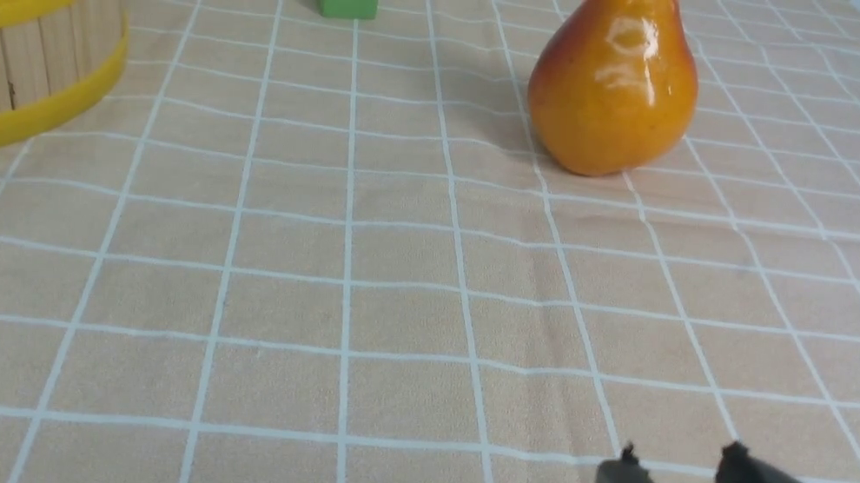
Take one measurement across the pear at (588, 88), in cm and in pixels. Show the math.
Real size ≈ 8.1 cm
Opposite edges: (526, 88), (697, 88)
Size in the image = 697 − 526 = 171 px
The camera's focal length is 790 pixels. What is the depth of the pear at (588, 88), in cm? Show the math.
Distance from the camera = focal length × real size ÷ size in the image = 790 × 8.1 ÷ 171 = 37.4 cm
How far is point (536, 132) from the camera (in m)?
0.410
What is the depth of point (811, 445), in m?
0.290
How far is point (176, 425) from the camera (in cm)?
25.6
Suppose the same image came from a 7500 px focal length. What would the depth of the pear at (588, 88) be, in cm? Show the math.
Distance from the camera = focal length × real size ÷ size in the image = 7500 × 8.1 ÷ 171 = 355.3 cm
